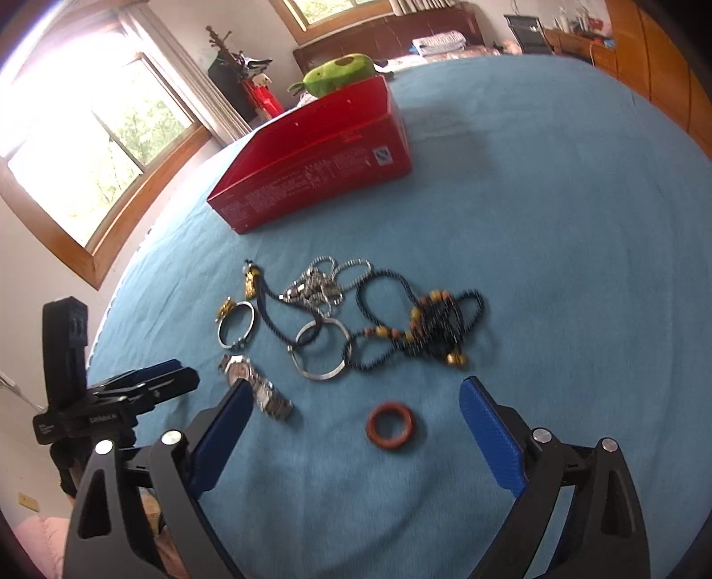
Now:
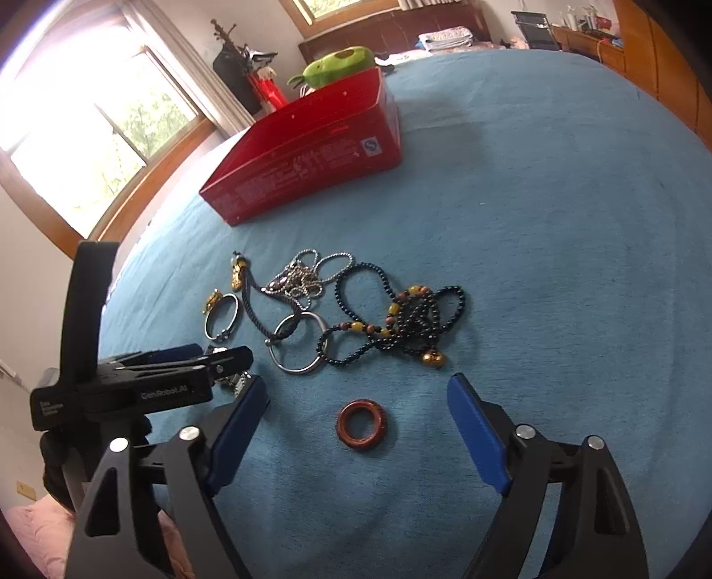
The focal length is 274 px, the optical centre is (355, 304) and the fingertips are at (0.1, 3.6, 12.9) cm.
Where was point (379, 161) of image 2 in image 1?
[389, 170]
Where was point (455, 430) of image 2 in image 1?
[470, 432]
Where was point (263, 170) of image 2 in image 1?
[274, 178]
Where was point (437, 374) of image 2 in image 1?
[461, 375]
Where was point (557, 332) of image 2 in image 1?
[568, 333]
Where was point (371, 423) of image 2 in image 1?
[400, 424]
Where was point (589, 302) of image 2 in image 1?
[595, 304]
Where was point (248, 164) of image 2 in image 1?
[259, 172]
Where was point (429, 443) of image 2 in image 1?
[457, 441]
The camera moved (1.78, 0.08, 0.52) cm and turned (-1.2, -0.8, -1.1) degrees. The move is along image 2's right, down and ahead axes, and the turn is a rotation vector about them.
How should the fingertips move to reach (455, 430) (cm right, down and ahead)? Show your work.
Match in image 1: (470, 432)
Lens distortion: too large to triangulate
Estimated depth ≈ 12.3 cm
Right of the camera ≈ 5.1 cm
Down from the camera ≈ 6.4 cm
From the fingertips = (right, down, depth) - fingertips = (5.1, 6.4, 12.3) - (0.1, 3.6, 12.9) = (5.0, 2.8, -0.6) cm
Between the fingers? no
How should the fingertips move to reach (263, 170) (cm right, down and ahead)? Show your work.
Match in image 1: (274, 178)
Lens distortion: too large to triangulate
Estimated depth ≈ 25.7 cm
Right of the camera ≈ -9.9 cm
Down from the camera ≈ -14.3 cm
From the fingertips = (right, down, depth) - fingertips = (-9.9, -14.3, 25.7) - (0.1, 3.6, 12.9) = (-10.0, -17.9, 12.8) cm
Between the fingers? no
